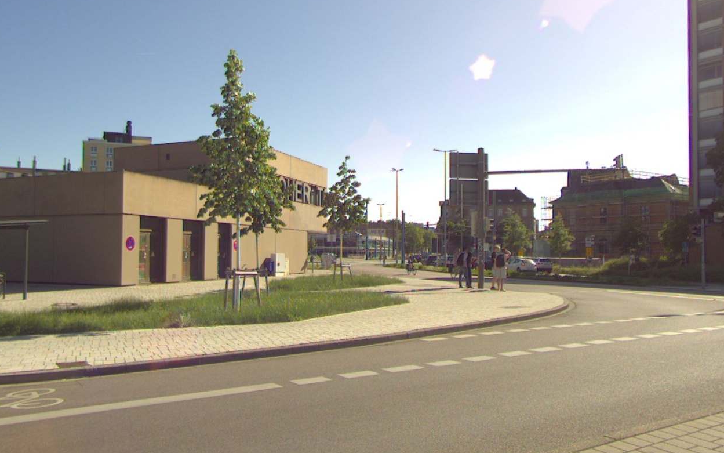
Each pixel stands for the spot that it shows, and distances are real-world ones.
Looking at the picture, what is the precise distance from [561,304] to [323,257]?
143ft

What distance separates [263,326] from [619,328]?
6609mm

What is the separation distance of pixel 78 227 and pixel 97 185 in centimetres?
191

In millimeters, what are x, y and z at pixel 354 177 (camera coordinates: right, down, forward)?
(-393, -2224, 26899)

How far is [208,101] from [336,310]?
5.74 m

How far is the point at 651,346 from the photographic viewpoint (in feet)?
29.2

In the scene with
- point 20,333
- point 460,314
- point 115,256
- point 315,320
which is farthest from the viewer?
point 115,256

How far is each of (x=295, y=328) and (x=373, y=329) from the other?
4.53 ft

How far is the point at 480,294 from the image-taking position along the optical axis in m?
19.5

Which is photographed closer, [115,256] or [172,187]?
[115,256]

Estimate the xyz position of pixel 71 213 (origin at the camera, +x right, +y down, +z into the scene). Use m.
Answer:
(-12.37, -0.55, 23.15)

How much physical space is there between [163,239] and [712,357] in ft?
71.2

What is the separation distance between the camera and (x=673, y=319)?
1272 cm

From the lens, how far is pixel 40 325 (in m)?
10.3

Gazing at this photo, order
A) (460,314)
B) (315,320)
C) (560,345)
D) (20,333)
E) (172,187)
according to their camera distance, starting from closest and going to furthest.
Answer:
(560,345)
(20,333)
(315,320)
(460,314)
(172,187)

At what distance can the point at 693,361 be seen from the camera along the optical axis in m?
7.79

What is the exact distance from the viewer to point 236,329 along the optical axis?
10.1 meters

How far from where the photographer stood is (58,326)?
34.0ft

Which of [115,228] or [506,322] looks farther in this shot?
[115,228]

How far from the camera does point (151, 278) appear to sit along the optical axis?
2429 centimetres

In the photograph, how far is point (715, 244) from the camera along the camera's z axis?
2536 inches

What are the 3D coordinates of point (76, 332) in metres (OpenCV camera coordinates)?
(-5.06, 1.80, 9.64)

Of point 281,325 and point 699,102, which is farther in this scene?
point 699,102
